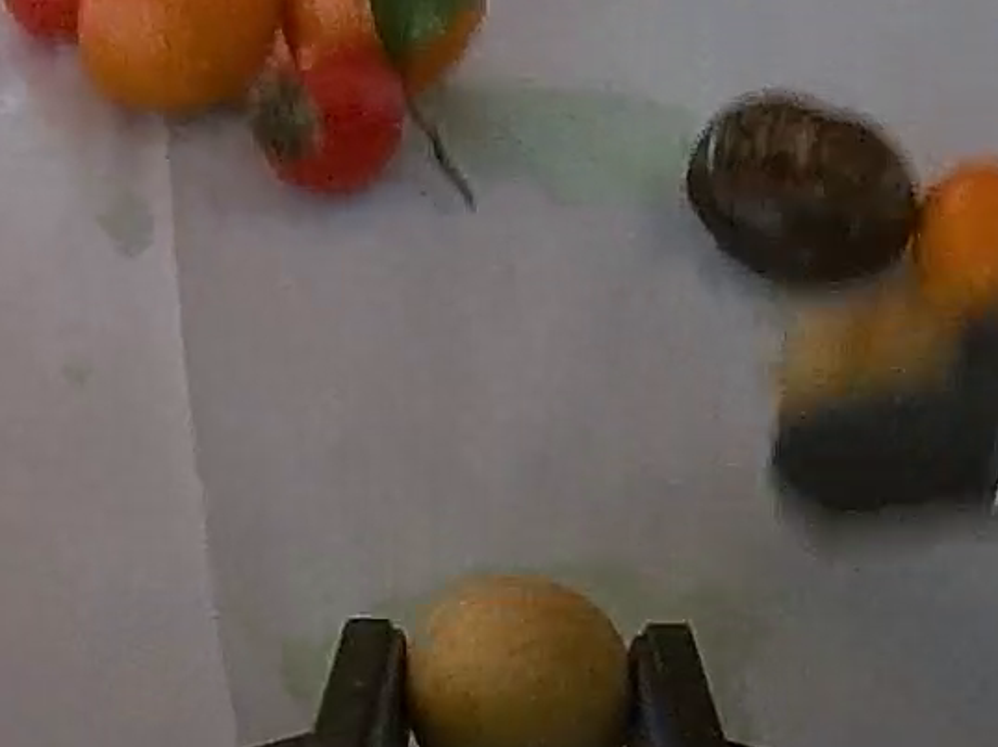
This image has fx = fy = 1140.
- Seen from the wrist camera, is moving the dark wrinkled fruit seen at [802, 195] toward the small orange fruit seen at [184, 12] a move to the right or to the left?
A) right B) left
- B) left
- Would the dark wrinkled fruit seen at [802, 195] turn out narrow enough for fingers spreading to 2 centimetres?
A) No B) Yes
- A) No
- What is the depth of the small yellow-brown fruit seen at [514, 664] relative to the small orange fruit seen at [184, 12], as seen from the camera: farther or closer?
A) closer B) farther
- A) closer
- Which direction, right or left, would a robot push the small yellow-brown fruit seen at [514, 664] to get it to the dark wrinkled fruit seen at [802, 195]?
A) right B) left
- A) right
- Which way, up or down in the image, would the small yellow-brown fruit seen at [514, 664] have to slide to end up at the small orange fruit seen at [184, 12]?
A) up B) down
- A) up
